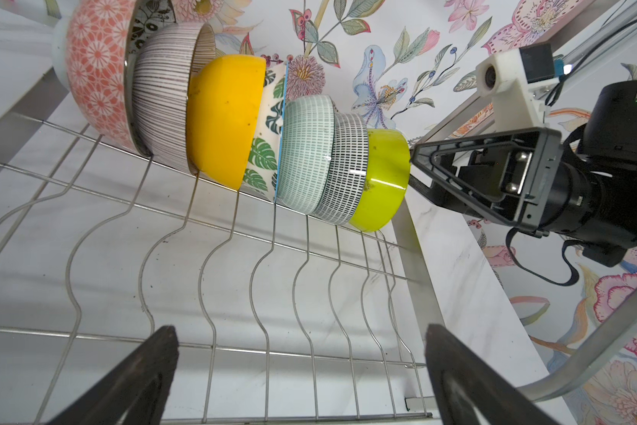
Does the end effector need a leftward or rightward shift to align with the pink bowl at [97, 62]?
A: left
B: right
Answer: A
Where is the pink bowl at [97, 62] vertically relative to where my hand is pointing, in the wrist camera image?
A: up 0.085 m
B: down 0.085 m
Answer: A
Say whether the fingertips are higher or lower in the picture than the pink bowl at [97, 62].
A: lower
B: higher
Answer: A
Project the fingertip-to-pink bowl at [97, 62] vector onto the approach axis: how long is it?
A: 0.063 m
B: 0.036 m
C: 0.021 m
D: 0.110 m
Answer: D
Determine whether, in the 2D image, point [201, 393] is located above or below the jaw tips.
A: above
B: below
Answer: B
